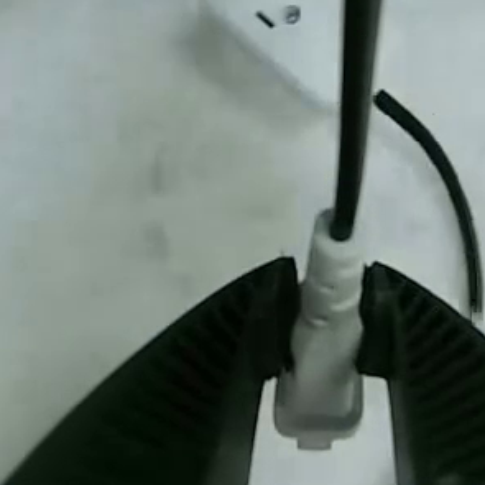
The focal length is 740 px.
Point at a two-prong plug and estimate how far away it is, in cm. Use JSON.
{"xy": [318, 374], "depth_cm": 13.0}
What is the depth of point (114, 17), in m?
0.253
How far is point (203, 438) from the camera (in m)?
0.090
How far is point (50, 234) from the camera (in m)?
0.231
